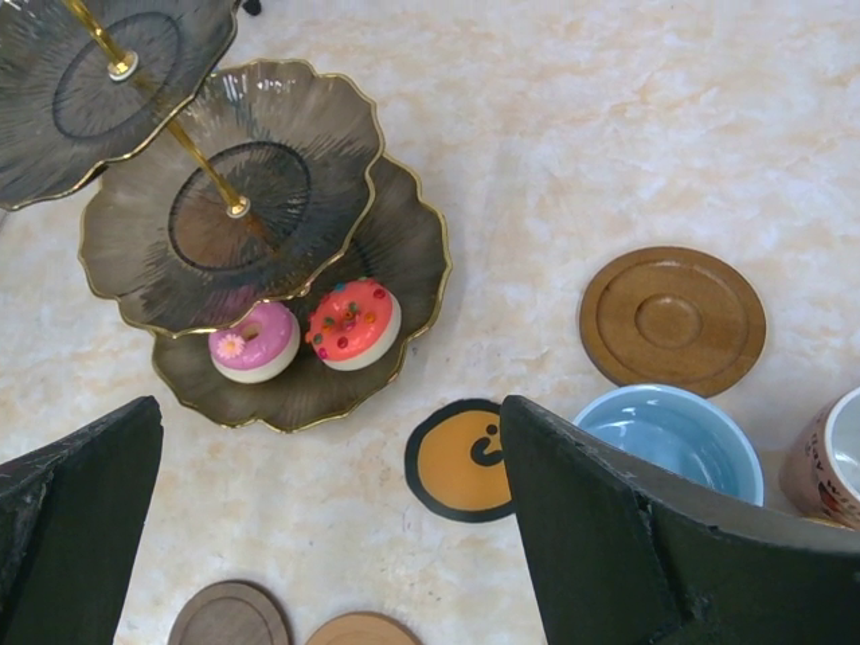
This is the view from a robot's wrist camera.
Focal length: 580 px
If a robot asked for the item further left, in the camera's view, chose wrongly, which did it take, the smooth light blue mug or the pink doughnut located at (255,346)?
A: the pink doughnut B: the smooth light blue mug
B
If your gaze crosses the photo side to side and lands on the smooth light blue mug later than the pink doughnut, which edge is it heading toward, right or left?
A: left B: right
B
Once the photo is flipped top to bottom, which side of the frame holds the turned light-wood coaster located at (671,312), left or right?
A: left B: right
B
